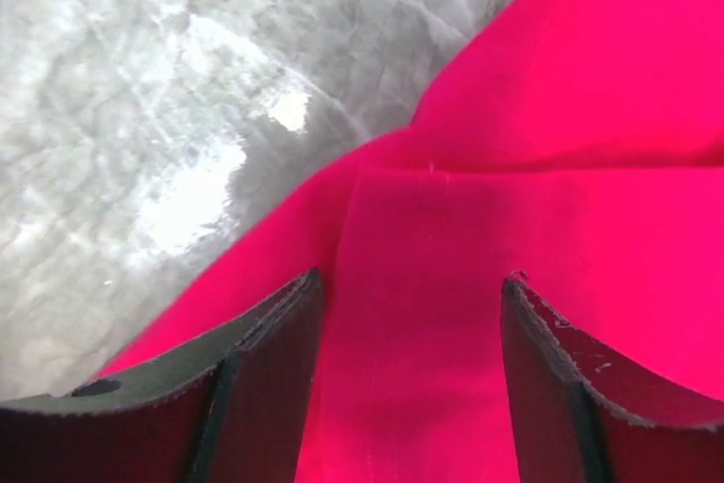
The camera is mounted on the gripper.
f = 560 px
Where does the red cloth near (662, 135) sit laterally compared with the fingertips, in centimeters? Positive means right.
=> 7.1
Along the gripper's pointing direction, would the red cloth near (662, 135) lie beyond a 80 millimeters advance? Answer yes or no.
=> no
